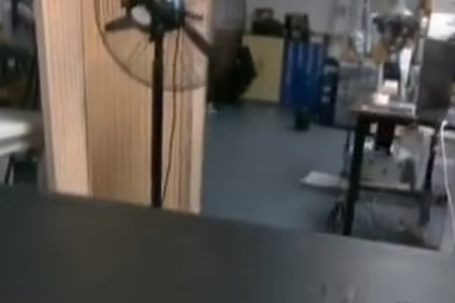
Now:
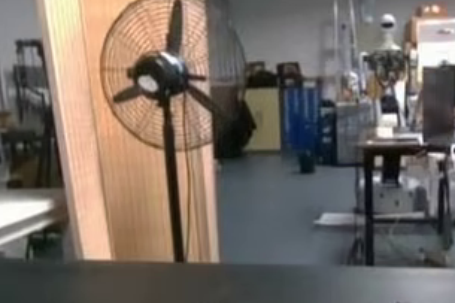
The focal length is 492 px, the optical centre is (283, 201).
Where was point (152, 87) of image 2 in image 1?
[146, 20]
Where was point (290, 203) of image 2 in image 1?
[279, 158]
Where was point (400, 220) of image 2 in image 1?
[385, 189]
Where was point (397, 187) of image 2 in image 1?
[387, 156]
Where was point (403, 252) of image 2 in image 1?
[383, 222]
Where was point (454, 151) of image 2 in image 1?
[443, 128]
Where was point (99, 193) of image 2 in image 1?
[80, 123]
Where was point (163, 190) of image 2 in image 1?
[148, 128]
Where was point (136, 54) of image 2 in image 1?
out of view
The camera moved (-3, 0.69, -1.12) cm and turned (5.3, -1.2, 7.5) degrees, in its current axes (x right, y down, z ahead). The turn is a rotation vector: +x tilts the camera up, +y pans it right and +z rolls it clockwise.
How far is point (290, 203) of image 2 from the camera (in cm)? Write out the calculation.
Match in image 1: (279, 158)
Lens distortion: small
Without the rotation = (279, 158) rotated by (-5.3, 1.2, -7.5) degrees = (287, 204)
Parallax in x = 287 - 290 = -3 px, too small to triangulate
Estimated depth ≈ 454.7 cm
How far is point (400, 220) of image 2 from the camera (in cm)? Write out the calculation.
Match in image 1: (385, 189)
Lens distortion: small
Without the rotation = (385, 189) rotated by (-5.3, 1.2, -7.5) degrees = (396, 221)
Parallax in x = 396 - 400 = -4 px, too small to triangulate
Estimated depth ≈ 356.8 cm
